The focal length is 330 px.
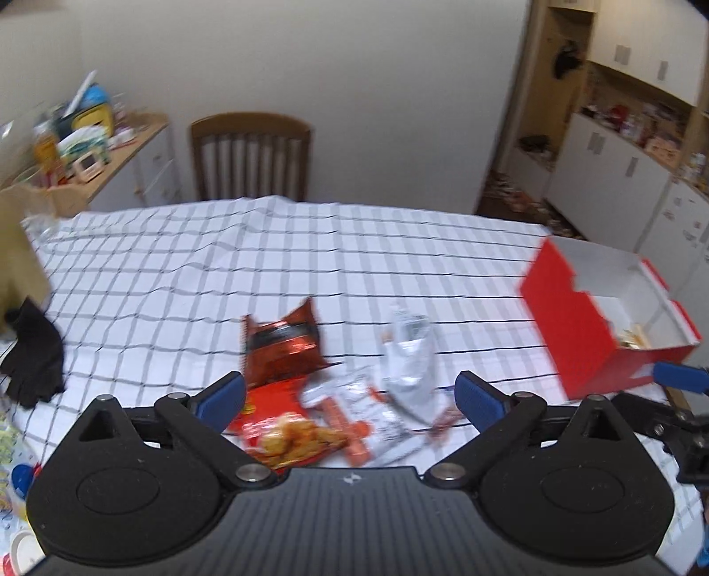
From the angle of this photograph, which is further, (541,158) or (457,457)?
(541,158)

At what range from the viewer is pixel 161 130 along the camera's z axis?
2.648ft

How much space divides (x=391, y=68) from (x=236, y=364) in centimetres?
100.0

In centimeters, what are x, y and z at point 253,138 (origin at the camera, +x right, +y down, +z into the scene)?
(-31.2, -50.3, 94.8)

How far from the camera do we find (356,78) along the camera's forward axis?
34.68 inches

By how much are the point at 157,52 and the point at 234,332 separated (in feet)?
3.220

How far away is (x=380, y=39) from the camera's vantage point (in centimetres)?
79.4

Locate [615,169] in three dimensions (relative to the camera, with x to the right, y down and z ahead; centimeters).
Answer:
(159.4, -75.8, 141.2)

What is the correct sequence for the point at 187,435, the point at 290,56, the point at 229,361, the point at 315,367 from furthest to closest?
the point at 290,56 → the point at 229,361 → the point at 315,367 → the point at 187,435

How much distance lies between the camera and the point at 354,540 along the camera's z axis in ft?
0.140

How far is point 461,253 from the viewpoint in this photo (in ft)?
1.592

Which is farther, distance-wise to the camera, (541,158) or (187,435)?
(541,158)

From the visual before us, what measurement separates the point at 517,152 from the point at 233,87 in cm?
238.9

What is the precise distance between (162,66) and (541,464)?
1.178 m

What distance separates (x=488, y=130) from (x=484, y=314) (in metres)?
0.984

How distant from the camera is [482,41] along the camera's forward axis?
804mm

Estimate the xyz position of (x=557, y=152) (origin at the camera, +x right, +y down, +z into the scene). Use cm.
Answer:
(154.1, -107.2, 195.5)

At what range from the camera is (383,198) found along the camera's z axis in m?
1.209

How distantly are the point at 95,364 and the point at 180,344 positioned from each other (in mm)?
104

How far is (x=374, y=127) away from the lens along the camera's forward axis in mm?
1013

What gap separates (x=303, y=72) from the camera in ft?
2.770

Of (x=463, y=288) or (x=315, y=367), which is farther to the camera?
(x=463, y=288)

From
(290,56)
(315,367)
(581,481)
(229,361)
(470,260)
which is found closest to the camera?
(581,481)
